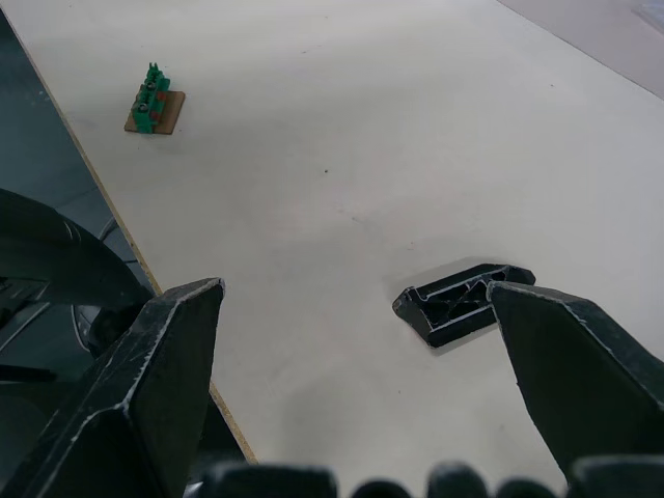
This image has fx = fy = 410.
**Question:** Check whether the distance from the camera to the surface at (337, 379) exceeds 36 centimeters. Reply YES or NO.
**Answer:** NO

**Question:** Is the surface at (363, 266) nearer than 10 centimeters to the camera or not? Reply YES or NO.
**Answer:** NO

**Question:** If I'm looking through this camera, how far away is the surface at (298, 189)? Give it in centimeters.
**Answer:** 21.8 centimeters

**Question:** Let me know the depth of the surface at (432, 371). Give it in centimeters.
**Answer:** 16.8 centimeters

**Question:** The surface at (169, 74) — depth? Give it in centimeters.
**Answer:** 26.4 centimeters

